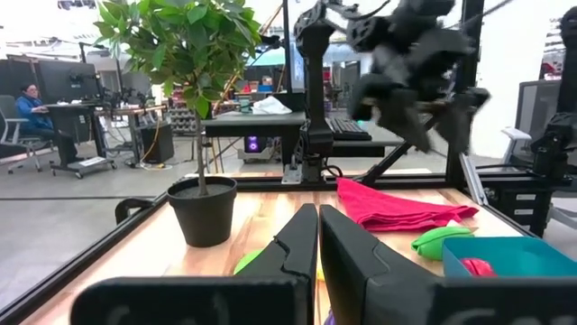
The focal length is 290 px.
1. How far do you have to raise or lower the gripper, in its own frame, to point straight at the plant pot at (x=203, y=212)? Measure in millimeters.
The gripper should go 186mm down.
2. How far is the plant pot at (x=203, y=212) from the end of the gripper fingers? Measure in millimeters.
Around 416mm to the plant pot at (x=203, y=212).
